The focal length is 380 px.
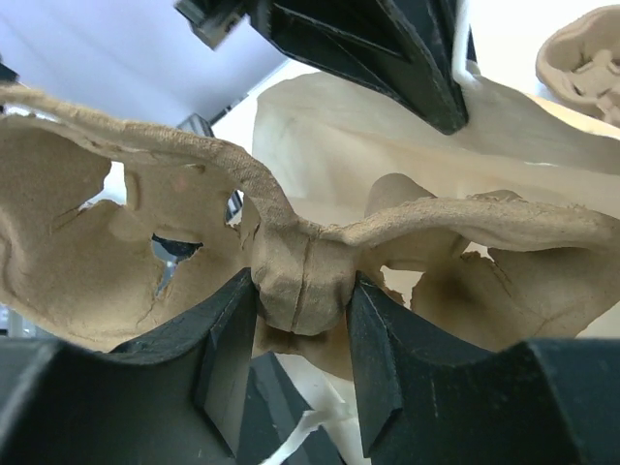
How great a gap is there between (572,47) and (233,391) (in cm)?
48.7

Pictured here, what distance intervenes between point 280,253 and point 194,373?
5.4 cm

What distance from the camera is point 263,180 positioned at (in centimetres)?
10.9

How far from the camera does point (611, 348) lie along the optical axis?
0.034 m

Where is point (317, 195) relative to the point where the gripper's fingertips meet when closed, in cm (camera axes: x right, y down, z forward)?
(0.8, -3.9, 6.7)

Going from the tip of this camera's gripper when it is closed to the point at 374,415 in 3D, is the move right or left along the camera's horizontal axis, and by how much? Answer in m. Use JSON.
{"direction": "right", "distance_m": 0.018}

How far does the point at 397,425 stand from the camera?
70mm

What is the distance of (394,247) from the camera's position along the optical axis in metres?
0.130

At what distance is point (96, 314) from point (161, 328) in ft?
0.265

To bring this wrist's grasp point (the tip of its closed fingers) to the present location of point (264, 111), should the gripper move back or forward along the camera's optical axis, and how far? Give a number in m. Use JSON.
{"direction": "forward", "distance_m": 0.062}

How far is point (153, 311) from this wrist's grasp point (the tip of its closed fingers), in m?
0.061

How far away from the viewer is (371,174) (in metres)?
0.198

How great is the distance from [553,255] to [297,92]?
13.7 centimetres

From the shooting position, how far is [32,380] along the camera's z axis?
0.032 m

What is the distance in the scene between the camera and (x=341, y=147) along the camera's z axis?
199 millimetres

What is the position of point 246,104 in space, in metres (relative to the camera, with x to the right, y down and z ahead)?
(-0.110, -0.228, 0.684)

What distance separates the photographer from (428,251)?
0.136 metres

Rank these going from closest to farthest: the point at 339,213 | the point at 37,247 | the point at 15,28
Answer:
1. the point at 37,247
2. the point at 339,213
3. the point at 15,28

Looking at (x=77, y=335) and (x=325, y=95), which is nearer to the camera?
(x=77, y=335)

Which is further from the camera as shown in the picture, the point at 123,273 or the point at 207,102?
the point at 207,102

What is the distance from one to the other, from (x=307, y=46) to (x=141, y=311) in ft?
0.398

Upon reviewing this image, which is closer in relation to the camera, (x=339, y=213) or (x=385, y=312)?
(x=385, y=312)

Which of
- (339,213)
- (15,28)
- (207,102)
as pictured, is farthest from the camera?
(207,102)

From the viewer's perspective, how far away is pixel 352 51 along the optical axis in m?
0.137

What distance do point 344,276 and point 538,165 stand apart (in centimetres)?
7.8

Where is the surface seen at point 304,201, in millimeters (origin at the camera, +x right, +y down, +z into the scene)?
(-2, -17, 220)

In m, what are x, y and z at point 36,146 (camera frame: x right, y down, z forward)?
(-0.088, -0.027, 0.123)
